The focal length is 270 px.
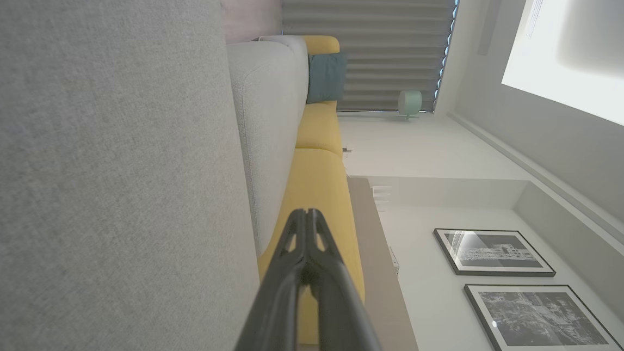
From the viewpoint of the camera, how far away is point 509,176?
218.3 centimetres

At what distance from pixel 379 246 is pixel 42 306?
4.702 feet

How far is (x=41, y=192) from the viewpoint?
0.376 ft

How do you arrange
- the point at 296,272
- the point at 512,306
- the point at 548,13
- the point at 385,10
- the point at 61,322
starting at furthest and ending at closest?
the point at 385,10
the point at 548,13
the point at 512,306
the point at 61,322
the point at 296,272

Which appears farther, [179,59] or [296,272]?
[179,59]

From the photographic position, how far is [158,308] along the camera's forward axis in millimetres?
195

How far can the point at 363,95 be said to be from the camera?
12.241ft

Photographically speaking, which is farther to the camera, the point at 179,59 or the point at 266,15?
the point at 266,15

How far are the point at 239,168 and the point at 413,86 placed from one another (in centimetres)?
377.1

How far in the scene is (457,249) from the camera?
5.741ft

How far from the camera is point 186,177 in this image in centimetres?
23.8

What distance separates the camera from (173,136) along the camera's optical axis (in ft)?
0.723

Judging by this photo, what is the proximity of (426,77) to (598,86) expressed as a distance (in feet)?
6.367

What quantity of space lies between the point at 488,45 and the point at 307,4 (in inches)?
83.91

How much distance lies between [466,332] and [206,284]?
1479mm

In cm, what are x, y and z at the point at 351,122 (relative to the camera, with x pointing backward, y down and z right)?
(-340.0, -65.5, 49.3)

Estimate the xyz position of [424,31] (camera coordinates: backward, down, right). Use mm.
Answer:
(-3362, -1757, 1364)

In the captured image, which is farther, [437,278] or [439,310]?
[437,278]

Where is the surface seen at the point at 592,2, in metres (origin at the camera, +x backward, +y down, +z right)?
(-1.939, -1.281, 2.063)

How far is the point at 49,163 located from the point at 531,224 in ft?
8.778

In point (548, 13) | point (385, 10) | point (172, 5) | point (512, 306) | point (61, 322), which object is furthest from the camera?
point (385, 10)

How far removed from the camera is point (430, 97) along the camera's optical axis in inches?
147.54

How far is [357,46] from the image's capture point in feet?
11.284
